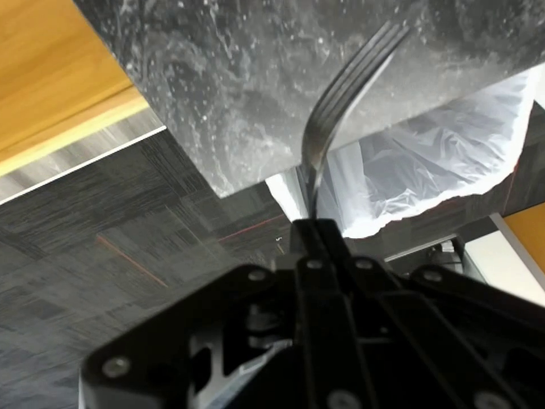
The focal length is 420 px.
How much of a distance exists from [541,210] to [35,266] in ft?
8.87

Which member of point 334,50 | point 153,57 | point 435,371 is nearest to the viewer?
point 435,371

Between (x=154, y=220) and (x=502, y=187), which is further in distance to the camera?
(x=502, y=187)

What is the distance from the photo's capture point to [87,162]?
139.0 centimetres

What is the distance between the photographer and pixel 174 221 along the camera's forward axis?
1765mm

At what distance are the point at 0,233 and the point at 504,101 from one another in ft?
5.46

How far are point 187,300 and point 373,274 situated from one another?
0.06 metres

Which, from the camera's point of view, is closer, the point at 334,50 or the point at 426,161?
the point at 334,50

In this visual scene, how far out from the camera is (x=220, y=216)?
6.000 ft

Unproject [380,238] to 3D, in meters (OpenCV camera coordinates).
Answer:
(0.603, 0.194, 2.399)

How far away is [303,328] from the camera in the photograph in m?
0.09

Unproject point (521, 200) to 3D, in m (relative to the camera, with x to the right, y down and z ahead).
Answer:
(1.399, -0.024, 2.473)

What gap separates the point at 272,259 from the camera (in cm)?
224.4

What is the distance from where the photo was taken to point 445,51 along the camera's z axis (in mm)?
272

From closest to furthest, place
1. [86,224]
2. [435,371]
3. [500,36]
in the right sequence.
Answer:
[435,371], [500,36], [86,224]

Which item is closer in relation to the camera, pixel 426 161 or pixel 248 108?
pixel 248 108

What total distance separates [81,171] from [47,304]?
3.085 feet

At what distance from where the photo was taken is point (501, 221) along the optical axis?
256.6cm

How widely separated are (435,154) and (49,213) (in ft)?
4.52

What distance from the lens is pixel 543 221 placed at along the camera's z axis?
2.51 metres

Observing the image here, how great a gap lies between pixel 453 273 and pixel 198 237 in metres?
1.82

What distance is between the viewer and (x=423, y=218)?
92.50 inches

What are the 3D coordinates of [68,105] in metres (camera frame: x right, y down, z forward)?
(-0.170, -0.083, 0.336)
